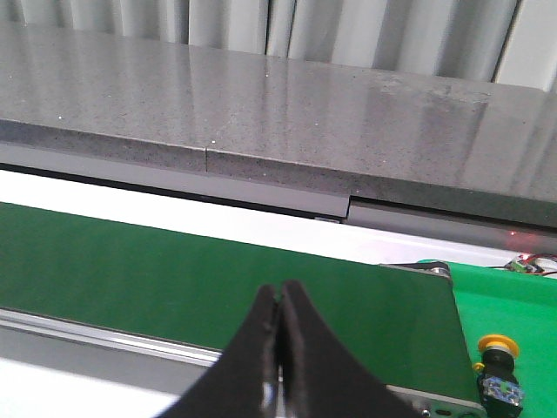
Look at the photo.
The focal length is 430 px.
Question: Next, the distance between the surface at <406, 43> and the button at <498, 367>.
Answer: 93.3 centimeters.

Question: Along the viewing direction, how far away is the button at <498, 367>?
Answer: 41.7 centimeters.

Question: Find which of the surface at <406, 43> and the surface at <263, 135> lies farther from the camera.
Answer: The surface at <406, 43>.

